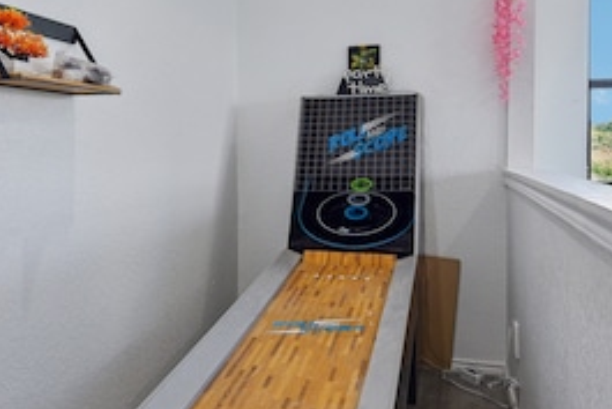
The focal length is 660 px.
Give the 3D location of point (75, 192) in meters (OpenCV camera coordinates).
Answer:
(-0.79, -0.04, 2.17)

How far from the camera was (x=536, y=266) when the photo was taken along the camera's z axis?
2.65 m

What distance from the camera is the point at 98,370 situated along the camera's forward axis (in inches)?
94.0

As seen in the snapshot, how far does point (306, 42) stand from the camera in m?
3.91

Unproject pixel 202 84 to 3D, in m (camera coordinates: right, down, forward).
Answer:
(-0.55, -0.63, 3.38)

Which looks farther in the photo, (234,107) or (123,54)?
(234,107)

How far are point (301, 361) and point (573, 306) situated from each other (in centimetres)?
81

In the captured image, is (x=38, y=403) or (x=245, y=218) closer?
(x=38, y=403)

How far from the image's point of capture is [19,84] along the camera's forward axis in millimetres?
1689

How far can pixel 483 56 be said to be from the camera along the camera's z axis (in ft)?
12.3

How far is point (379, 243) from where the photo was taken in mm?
3475

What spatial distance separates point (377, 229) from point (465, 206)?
61 cm

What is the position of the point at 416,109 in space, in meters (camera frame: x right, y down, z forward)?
(0.57, -0.52, 3.70)

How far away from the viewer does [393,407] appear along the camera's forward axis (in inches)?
76.0

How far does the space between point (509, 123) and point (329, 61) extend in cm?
103

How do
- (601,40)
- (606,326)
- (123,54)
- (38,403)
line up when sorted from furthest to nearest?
(601,40)
(123,54)
(38,403)
(606,326)

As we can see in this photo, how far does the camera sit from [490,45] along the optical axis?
3.73m

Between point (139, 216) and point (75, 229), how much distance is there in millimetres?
523

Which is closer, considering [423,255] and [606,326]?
[606,326]

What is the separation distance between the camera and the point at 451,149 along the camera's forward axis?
12.5ft

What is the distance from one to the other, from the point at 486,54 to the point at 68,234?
8.34 feet

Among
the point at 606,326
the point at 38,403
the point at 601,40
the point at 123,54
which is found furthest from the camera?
the point at 601,40

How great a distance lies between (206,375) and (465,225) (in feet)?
7.18
